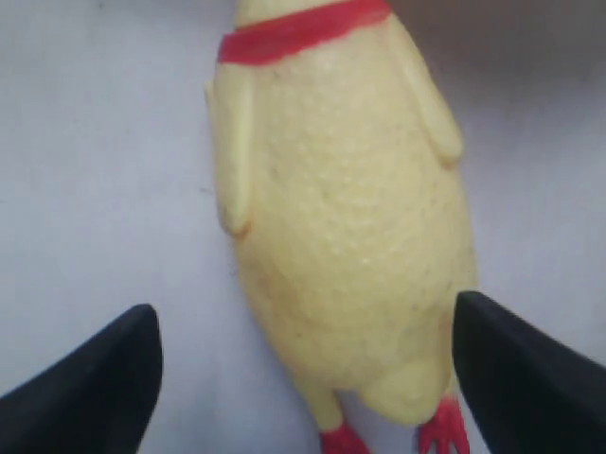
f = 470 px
**Question:** How far from the camera would you say the spot at (204, 183) is?
a. 362 millimeters b. 195 millimeters
**Answer:** b

**Question:** What is the depth value of the spot at (437, 35)?
a. 86 millimeters b. 184 millimeters c. 19 millimeters d. 41 millimeters
**Answer:** b

**Question:** Please report the distance between the lens and the spot at (465, 173).
a. 79 millimeters b. 203 millimeters c. 127 millimeters
**Answer:** b

**Question:** Which is closer: the spot at (378, 322), the spot at (564, 235)?
a. the spot at (564, 235) b. the spot at (378, 322)
**Answer:** b

**Question:** Would the spot at (463, 171) be more than 300 millimeters from the camera in this shot?
a. Yes b. No
**Answer:** b

**Question:** Distance of the spot at (123, 15) from the lens?
a. 84 millimeters b. 368 millimeters c. 176 millimeters
**Answer:** c

**Question:** How far apart, point to point, are the spot at (204, 183) and the spot at (378, 322)?
a. 98 millimeters b. 188 millimeters
**Answer:** a

